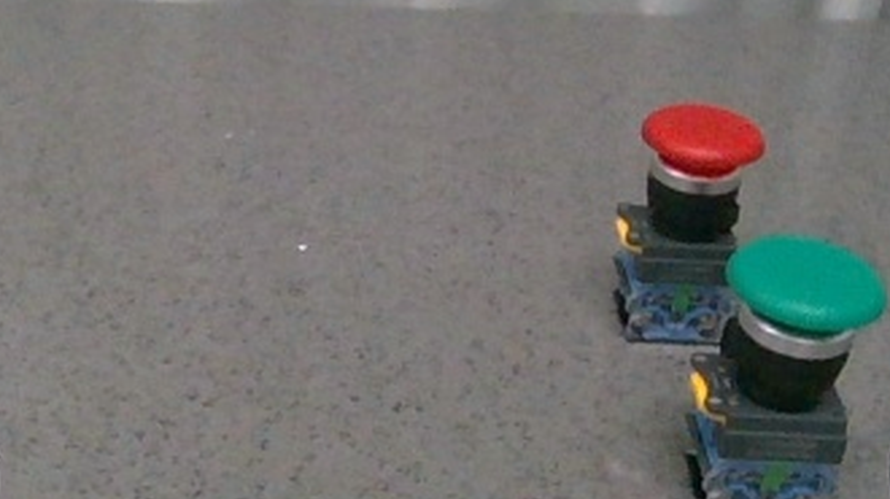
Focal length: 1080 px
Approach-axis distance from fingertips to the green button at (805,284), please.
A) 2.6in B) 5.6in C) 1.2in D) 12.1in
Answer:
B
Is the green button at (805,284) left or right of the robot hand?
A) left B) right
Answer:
B
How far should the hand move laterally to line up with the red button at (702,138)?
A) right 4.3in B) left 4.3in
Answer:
A
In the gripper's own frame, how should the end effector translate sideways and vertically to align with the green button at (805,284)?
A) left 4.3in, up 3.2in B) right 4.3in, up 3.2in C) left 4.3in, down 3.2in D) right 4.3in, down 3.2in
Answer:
D
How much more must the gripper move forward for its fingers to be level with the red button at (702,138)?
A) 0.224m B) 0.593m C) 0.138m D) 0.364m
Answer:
A
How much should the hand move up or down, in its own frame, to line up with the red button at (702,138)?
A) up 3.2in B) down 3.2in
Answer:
B
